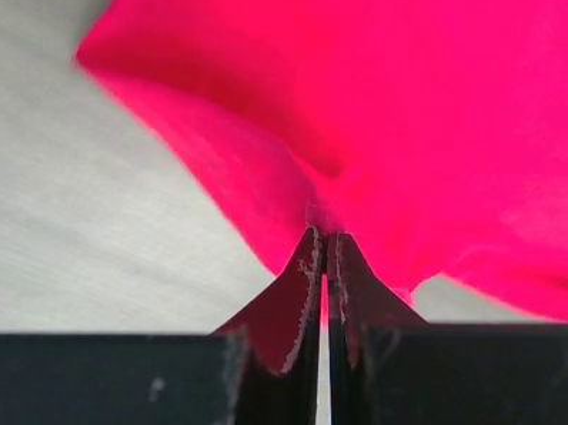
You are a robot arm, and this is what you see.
**Say the depth of point (463, 404).**
1.2 in

**Tell me how far into the scene point (67, 146) sits, measured from the camera.**
9.1 in

**Point (478, 63) or point (320, 234): which one is farther away from the camera?**
point (478, 63)

